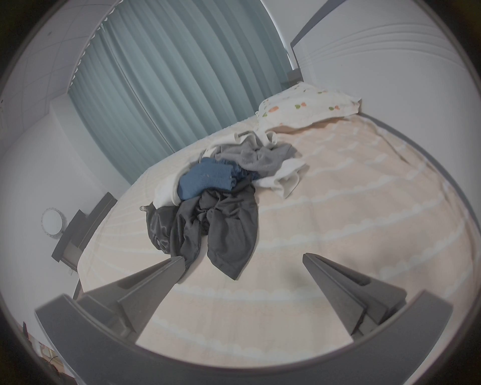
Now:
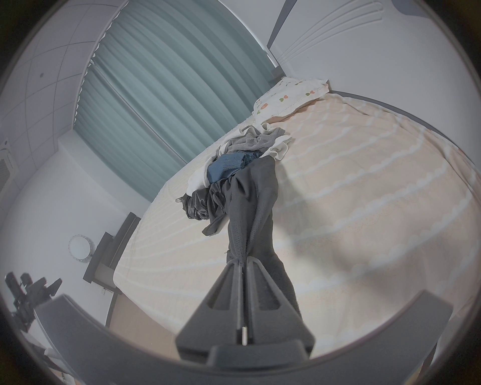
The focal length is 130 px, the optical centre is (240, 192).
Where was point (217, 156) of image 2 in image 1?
[199, 161]
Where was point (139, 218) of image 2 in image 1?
[115, 201]
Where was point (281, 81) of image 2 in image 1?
[297, 85]
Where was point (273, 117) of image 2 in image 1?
[282, 126]
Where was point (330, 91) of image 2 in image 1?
[359, 112]
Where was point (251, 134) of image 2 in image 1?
[250, 144]
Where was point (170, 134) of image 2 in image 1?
[163, 118]
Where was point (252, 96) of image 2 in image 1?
[260, 94]
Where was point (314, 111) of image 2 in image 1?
[336, 132]
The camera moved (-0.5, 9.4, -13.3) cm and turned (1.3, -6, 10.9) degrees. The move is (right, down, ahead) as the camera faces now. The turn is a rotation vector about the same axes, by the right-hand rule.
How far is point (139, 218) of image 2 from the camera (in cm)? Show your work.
In image 1: (115, 201)
Lens distortion: too large to triangulate
Estimated depth ≈ 234.1 cm
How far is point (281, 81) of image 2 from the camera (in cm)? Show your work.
In image 1: (297, 85)
Lens distortion: too large to triangulate
Estimated depth ≈ 81.9 cm
